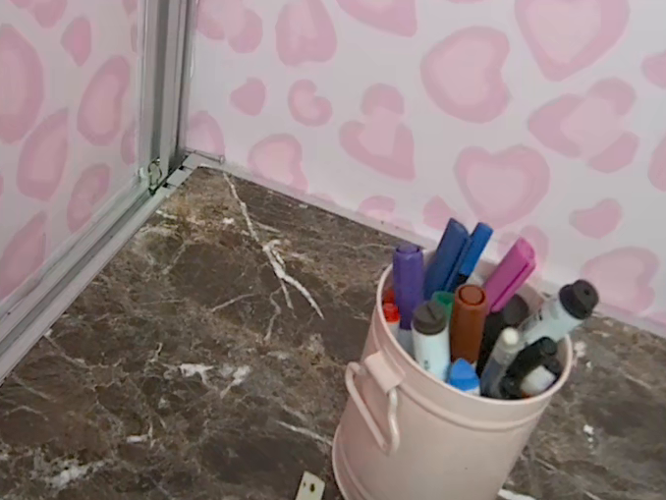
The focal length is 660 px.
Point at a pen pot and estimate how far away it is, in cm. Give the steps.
Pixel: (425, 448)
Opposite edges: (341, 415), (521, 451)
Size in the image = sqrt((521 - 341)^2 + (451 - 415)^2) = 184 px
Real size ≈ 8.6 cm
Distance from the camera = focal length * real size / size in the image = 660 * 8.6 / 184 = 30.8 cm
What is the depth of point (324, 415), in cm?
39.4
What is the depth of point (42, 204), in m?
0.484
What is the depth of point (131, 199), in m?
0.569
